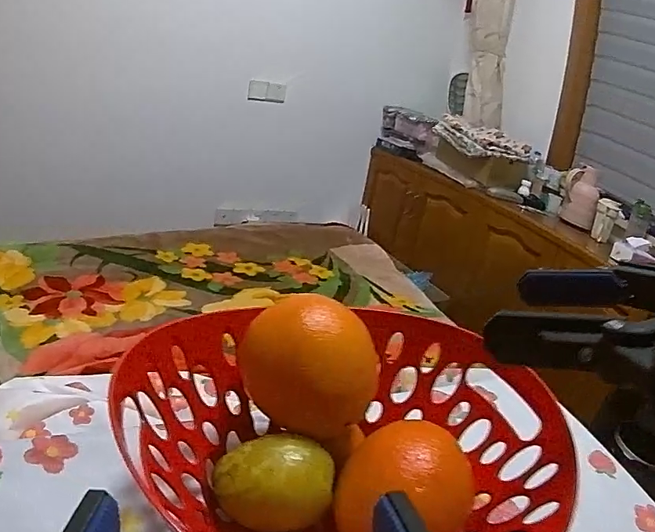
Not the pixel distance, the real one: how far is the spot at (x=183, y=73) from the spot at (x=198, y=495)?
189.6 cm or so.

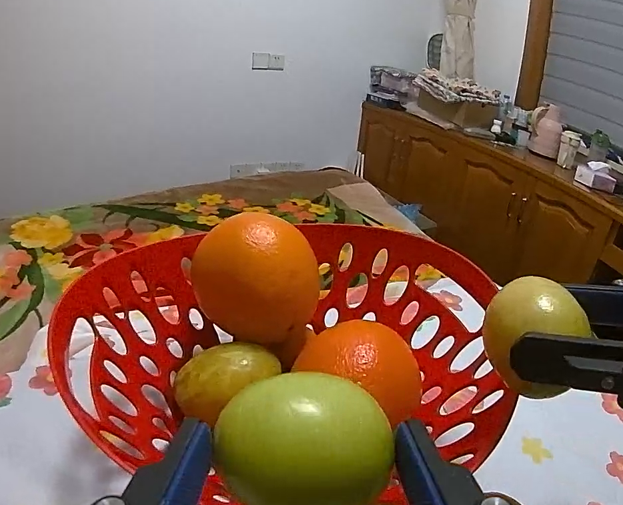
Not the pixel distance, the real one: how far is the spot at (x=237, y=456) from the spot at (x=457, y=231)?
178.0 cm or so.

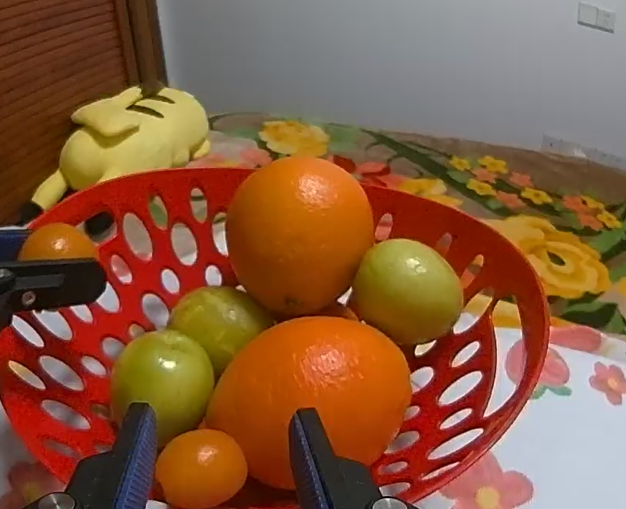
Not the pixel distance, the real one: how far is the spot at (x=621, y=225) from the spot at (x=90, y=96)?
131.4 cm or so.

